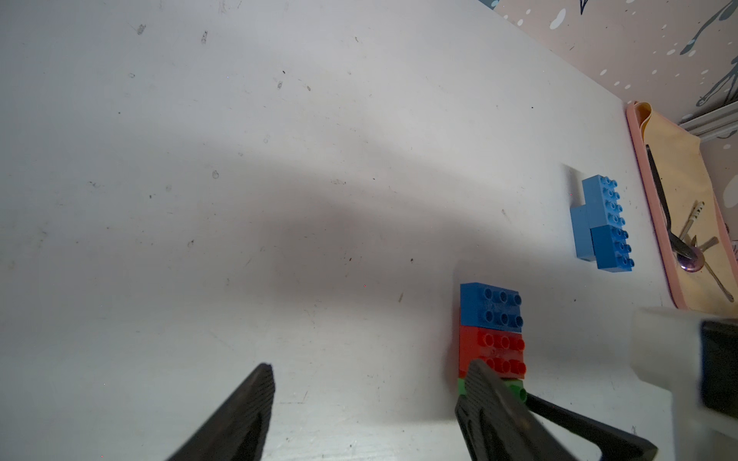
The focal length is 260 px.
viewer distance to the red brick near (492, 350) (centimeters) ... 20.0
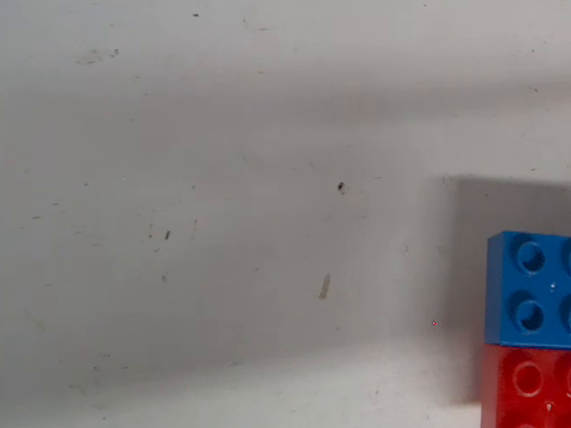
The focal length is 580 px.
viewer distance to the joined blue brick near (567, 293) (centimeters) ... 16.1
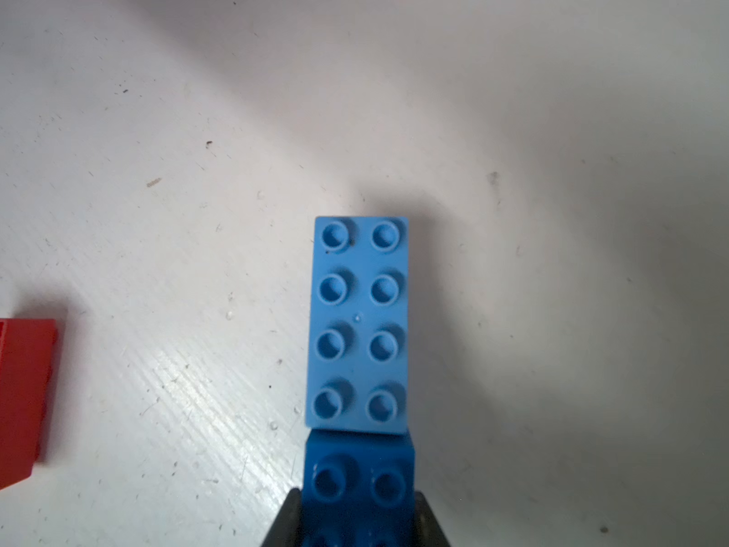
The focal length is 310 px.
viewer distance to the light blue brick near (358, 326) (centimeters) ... 8.7
